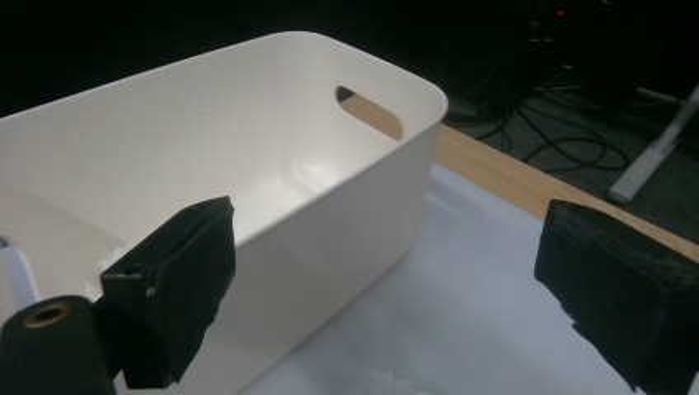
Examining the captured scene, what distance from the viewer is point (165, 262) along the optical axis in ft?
0.205

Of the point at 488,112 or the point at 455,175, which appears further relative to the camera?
the point at 488,112

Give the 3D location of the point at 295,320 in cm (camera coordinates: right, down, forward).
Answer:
(-3.3, 7.8, 22.5)

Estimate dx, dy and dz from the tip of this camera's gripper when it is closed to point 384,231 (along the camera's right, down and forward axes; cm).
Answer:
(1.6, 1.7, 13.2)

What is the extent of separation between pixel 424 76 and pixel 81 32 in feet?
3.631

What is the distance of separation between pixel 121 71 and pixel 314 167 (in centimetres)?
93.4

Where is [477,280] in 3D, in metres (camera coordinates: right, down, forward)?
(0.108, 0.070, 0.300)

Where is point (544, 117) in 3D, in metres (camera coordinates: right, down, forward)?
(0.861, -0.349, 1.568)

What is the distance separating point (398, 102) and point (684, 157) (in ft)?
5.433

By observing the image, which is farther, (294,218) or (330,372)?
(330,372)

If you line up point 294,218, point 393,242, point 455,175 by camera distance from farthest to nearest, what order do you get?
point 455,175 > point 393,242 > point 294,218

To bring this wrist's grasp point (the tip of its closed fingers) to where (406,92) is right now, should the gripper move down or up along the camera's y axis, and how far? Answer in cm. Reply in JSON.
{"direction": "up", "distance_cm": 8.2}

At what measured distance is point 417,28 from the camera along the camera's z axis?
1.324 m

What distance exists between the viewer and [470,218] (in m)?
0.350

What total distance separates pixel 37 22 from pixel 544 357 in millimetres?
1187

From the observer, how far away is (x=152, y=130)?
279 millimetres

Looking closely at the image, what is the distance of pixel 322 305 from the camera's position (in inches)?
9.45

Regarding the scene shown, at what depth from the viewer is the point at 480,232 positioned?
13.25 inches

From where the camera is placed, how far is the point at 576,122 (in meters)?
1.532

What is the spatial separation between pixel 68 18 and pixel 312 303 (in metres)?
1.061

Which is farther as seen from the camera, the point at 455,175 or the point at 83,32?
the point at 83,32

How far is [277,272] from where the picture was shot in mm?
179

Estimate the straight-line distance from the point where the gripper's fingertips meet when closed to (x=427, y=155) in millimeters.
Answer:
127

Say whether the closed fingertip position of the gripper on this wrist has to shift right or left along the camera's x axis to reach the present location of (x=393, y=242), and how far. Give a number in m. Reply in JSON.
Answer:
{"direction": "right", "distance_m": 0.024}

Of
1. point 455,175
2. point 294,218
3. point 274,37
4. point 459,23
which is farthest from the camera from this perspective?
point 459,23

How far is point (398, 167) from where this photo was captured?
8.08 inches

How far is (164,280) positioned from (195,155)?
0.916 ft
